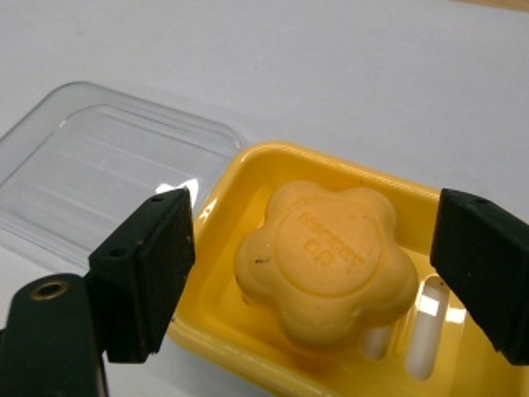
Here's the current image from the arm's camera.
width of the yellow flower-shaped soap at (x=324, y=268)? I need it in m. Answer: 0.055
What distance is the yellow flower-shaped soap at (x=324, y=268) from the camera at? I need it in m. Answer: 0.119
